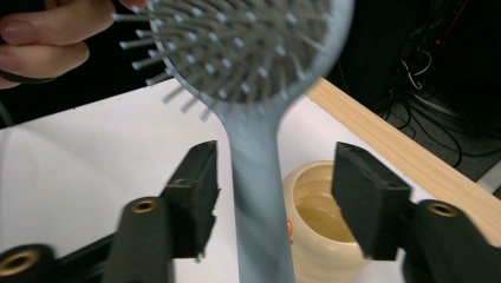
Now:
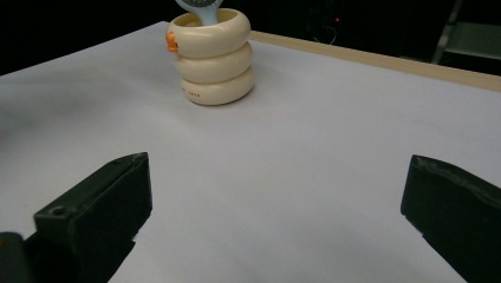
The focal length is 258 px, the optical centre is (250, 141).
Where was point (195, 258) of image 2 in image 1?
out of view
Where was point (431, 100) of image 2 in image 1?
out of view
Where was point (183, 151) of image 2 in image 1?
out of view
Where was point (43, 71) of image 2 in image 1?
[117, 114]
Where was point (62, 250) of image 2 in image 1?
on the gripper
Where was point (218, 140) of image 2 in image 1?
out of view
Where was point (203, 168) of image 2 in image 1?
out of view
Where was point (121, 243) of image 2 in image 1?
on the gripper
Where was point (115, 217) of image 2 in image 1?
on the gripper
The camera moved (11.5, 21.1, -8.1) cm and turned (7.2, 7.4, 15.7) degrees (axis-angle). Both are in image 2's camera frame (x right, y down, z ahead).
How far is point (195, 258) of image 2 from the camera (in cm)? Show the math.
Match in image 1: out of view, so can't triangulate
Depth by eye ≈ 18.7 cm
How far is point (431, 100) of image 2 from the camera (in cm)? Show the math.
Match in image 1: out of view, so can't triangulate
Depth by eye ≈ 30.5 cm
